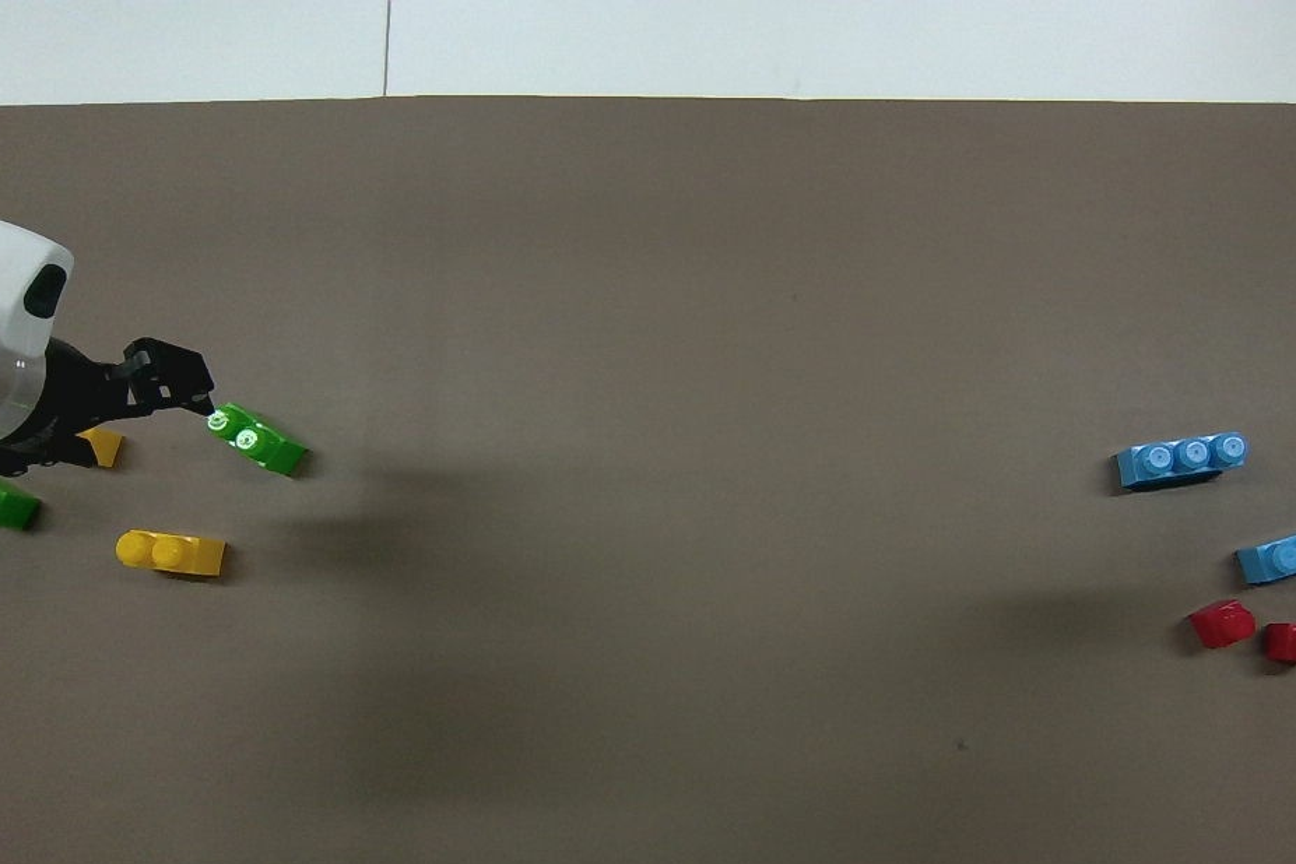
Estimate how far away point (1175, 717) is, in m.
0.84
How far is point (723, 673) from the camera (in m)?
0.84
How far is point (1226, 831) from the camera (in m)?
0.82
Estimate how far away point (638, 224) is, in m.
0.89
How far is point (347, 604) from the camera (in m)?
0.84
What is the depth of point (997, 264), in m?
0.88
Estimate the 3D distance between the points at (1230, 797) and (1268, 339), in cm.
41.1
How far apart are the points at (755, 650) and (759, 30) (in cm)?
58.5
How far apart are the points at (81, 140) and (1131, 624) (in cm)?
107.4
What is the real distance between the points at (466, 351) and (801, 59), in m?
0.42
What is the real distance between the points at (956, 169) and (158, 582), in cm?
80.8
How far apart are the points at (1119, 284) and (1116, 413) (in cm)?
12.0
